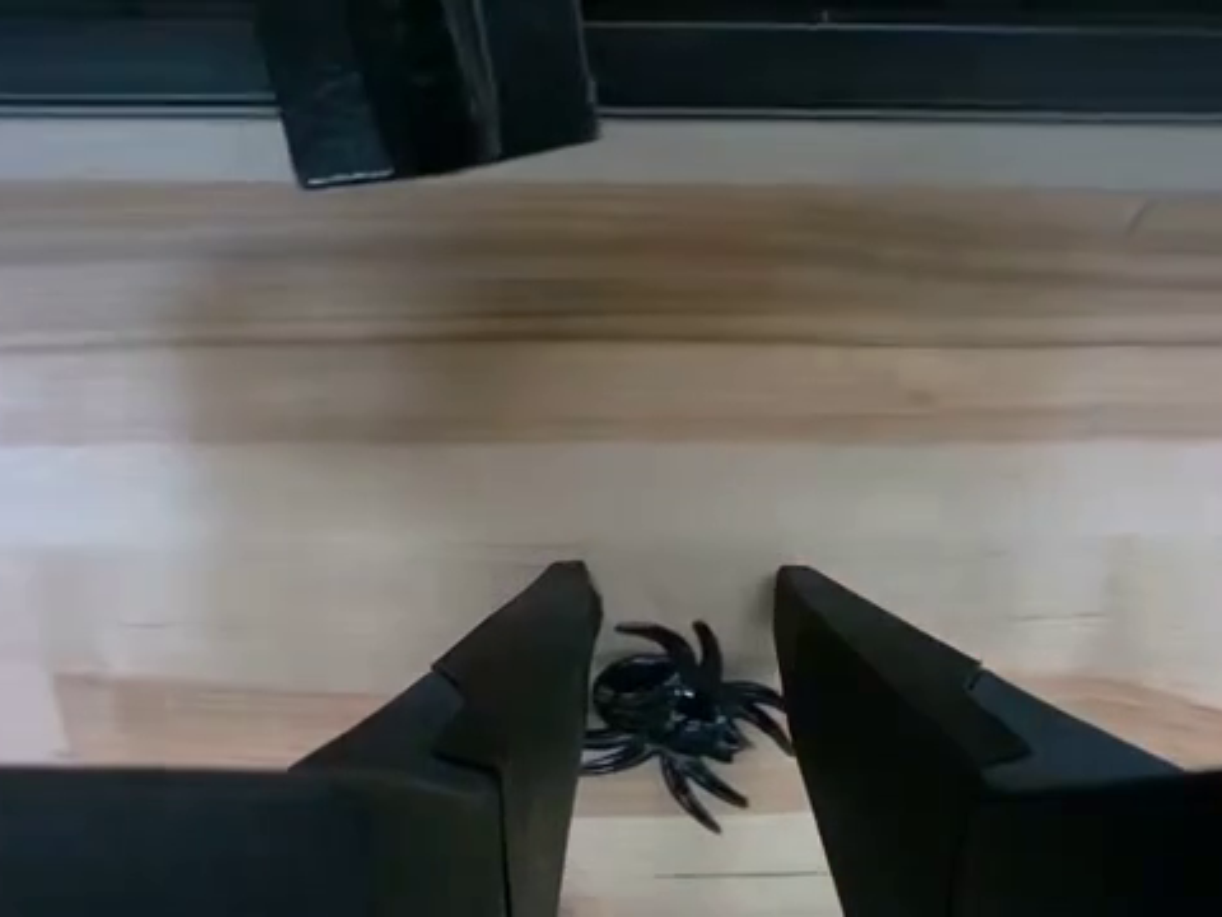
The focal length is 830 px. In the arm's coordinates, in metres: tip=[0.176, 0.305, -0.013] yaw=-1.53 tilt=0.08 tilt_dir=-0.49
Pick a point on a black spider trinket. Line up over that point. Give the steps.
Black spider trinket: pixel (673, 717)
Going straight down, the gripper lands at: (694, 609)
Gap right in the image: about -0.004 m
Gap up in the image: about -0.013 m
Image right, in the arm's axes = (cos(yaw), sin(yaw)) = (cos(-1.53), sin(-1.53)) = (0.041, -0.999)
Image up, in the arm's axes = (-sin(yaw), cos(yaw)) = (0.999, 0.041)
Move = gap right * image right + gap up * image up = -0.004 * (0.041, -0.999) + (-0.013) * (0.999, 0.041) = (-0.013, 0.003) m
New position = tip + move = (0.176, 0.305) + (-0.013, 0.003) = (0.163, 0.308) m
Length of the move = sqrt((-0.013)^2 + 0.003^2) = 0.013 m
Lined up to begin with (within 0.02 m)? 0.013 < 0.02, so yes
